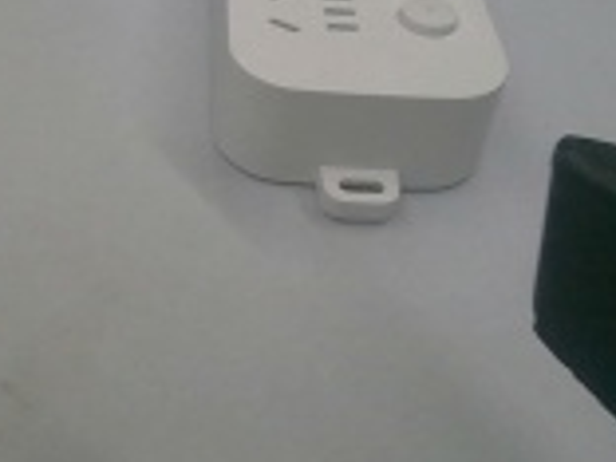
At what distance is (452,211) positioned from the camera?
0.22 meters

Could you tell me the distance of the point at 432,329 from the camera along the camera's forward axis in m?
0.20

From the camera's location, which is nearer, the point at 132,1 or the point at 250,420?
the point at 250,420

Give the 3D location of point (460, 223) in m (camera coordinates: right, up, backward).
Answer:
(0.035, 0.003, -0.219)

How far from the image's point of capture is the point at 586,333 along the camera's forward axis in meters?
0.10

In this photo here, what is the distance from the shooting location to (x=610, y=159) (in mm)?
97

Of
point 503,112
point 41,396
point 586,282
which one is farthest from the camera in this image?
point 503,112

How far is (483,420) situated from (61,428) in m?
0.08

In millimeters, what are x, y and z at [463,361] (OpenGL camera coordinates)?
(31, -27, -193)

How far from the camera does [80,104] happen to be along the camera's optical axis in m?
0.22

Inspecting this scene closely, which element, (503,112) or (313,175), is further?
(503,112)

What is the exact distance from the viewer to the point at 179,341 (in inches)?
7.15

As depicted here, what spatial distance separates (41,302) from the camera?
7.10 inches

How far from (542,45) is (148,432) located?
174 mm

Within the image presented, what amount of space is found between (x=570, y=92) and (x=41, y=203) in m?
0.15

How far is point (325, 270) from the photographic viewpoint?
0.20 metres

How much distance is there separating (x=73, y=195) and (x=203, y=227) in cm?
3.2

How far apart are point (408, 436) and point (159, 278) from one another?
6.0 cm

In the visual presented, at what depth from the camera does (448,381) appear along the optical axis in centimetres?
19.0

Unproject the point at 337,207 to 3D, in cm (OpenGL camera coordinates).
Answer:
(0.6, 0.6, -20.7)

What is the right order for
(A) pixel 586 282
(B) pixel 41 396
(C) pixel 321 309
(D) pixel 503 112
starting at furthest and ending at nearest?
(D) pixel 503 112 → (C) pixel 321 309 → (B) pixel 41 396 → (A) pixel 586 282

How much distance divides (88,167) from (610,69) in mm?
158
